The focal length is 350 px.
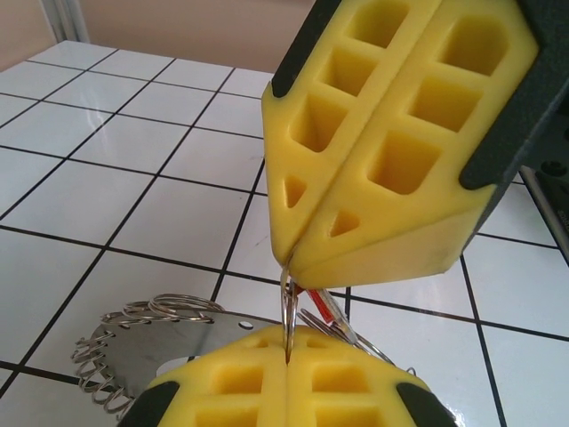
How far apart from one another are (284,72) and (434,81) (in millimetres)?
31

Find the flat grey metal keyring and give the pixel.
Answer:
(142, 342)

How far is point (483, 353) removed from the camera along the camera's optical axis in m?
0.248

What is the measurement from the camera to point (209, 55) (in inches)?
24.12

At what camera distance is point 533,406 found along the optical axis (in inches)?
8.85

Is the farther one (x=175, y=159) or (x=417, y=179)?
(x=175, y=159)

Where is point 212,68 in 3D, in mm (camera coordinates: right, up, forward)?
(-112, 233, 557)

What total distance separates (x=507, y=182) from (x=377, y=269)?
0.029 metres

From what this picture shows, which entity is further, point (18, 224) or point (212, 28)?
point (212, 28)

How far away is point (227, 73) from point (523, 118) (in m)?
0.551

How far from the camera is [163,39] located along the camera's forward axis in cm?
61.3

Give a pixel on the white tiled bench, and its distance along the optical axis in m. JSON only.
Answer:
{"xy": [133, 133], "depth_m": 0.408}

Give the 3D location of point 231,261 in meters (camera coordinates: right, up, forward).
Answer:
(-0.042, -0.038, 0.288)

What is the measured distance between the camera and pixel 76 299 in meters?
0.251

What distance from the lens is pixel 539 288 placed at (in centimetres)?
29.5

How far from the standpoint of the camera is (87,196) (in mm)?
327

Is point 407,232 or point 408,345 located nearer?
point 407,232

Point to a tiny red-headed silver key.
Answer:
(326,311)

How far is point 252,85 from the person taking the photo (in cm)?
52.4

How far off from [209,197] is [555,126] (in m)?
0.285
